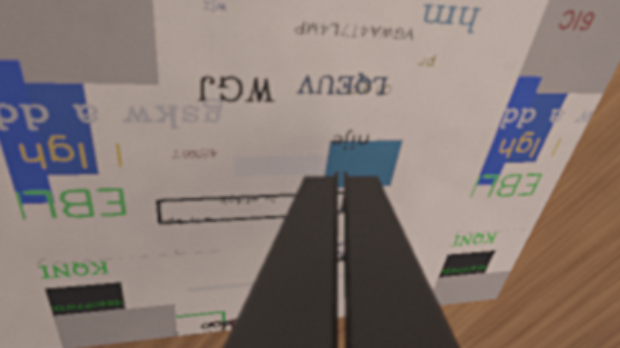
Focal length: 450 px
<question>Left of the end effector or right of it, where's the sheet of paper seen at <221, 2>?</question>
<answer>left</answer>
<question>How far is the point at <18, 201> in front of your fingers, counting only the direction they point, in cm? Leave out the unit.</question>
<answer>0.7</answer>
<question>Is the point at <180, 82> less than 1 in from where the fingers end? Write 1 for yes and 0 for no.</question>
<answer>0</answer>
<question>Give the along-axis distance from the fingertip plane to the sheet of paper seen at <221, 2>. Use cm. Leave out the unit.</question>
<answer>2.1</answer>
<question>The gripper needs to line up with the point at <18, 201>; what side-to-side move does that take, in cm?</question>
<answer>left: 7.3</answer>
